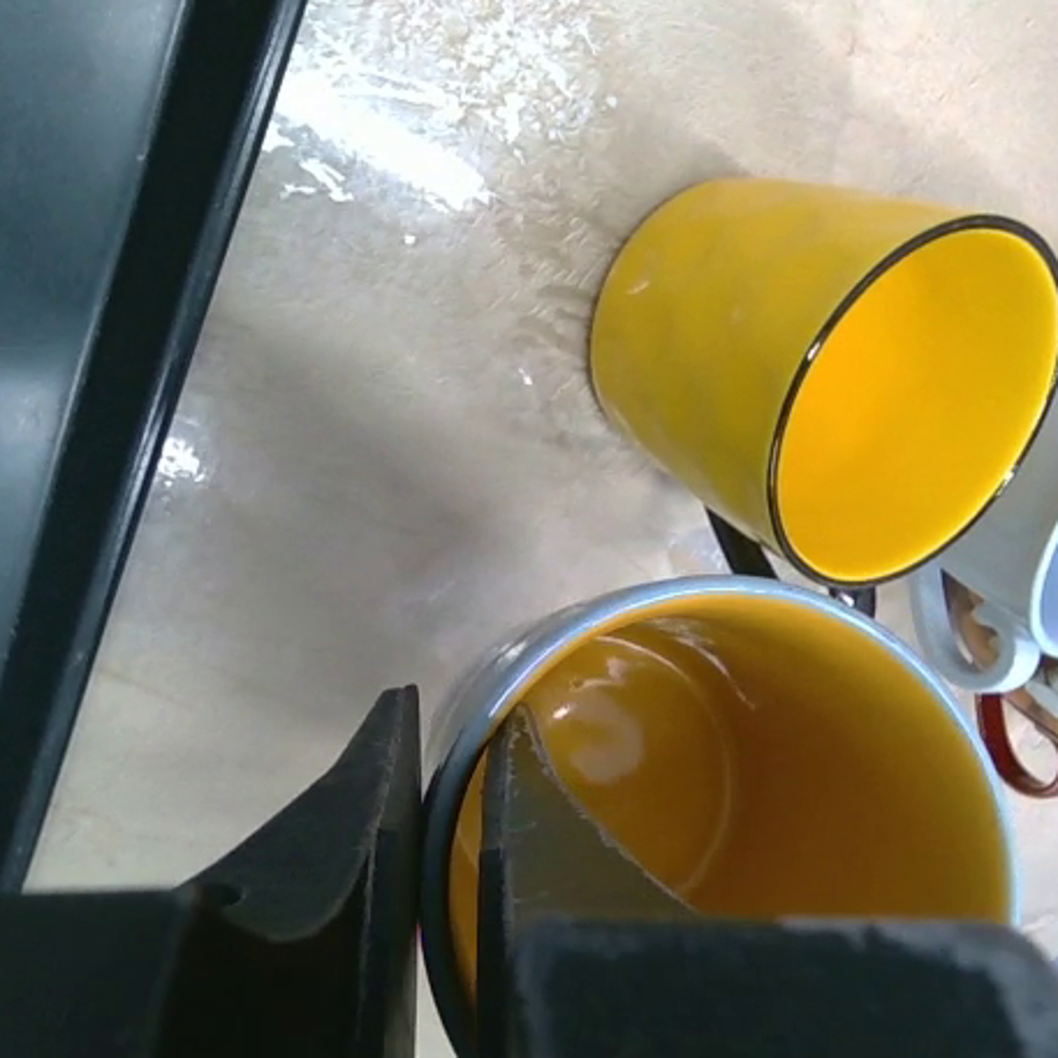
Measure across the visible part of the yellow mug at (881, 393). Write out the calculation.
Actual size: about 11.4 cm
Edge pixels: (592, 343), (1039, 421)
Apparent size = sqrt((1039 - 592)^2 + (421 - 343)^2) = 454 px
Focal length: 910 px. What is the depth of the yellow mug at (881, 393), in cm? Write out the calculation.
Distance from the camera = focal length * actual size / apparent size = 910 * 11.4 / 454 = 22.9 cm
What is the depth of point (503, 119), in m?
0.21
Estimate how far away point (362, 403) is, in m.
0.23
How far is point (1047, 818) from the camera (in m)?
0.58
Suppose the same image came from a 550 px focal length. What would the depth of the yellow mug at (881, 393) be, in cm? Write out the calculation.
Distance from the camera = focal length * actual size / apparent size = 550 * 11.4 / 454 = 13.8 cm
